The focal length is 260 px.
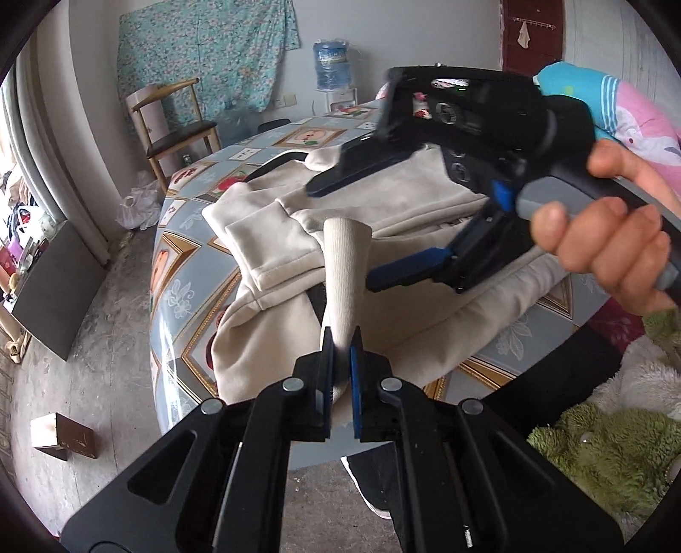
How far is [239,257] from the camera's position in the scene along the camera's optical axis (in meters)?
0.243

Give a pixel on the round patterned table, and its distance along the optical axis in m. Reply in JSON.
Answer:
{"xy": [187, 263], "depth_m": 0.278}

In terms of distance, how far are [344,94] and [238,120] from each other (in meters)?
0.781

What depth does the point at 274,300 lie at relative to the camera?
8.50 inches

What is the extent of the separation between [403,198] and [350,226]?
7.95 inches

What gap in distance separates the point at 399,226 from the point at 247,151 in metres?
0.437

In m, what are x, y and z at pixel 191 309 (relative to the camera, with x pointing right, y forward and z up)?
(-0.153, 0.232, -0.039)

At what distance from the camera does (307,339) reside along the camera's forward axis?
0.198 metres

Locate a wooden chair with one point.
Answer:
(170, 132)

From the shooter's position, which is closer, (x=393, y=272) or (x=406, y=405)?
(x=406, y=405)

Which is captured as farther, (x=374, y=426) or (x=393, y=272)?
(x=393, y=272)

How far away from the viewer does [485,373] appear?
0.171 metres

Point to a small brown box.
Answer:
(64, 434)

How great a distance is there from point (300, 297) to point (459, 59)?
116.05 inches

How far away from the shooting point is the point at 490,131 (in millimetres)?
101

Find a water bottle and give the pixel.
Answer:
(332, 64)

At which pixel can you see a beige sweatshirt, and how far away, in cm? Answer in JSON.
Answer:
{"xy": [400, 200], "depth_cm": 29.4}

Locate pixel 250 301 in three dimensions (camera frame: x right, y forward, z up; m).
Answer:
(-0.077, 0.209, -0.026)

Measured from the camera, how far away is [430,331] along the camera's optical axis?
175mm

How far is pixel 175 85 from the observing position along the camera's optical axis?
39.86 inches

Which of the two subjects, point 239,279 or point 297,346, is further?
point 239,279

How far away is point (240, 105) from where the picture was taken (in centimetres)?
153.9
